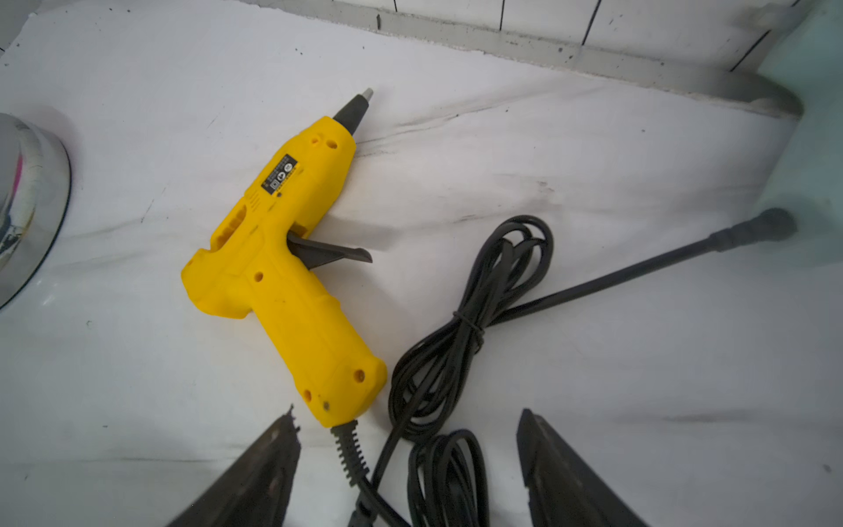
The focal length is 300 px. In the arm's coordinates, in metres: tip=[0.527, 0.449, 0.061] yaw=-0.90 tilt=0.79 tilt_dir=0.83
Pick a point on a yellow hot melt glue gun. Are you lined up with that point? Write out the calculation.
Yellow hot melt glue gun: at (282, 255)
Going straight down, the gripper lands at: (424, 416)
Offset right in the image ≈ -0.064 m
Offset up in the image ≈ 0.064 m
Image right, in the arm's axes = (cos(yaw), sin(yaw)) = (cos(-0.90), sin(-0.90)) = (0.622, -0.783)
Image up, in the arm's axes = (-sin(yaw), cos(yaw)) = (0.783, 0.622)
Move = offset right × image right + offset up × image up = -0.064 × (0.622, -0.783) + 0.064 × (0.783, 0.622) = (0.010, 0.090) m
New position = tip + move = (0.527, 0.449) + (0.010, 0.090) = (0.537, 0.539) m
Length of the move = √(0.010² + 0.090²) = 0.091 m
Lined up (within 0.02 m)? 0.091 ≥ 0.02, so no
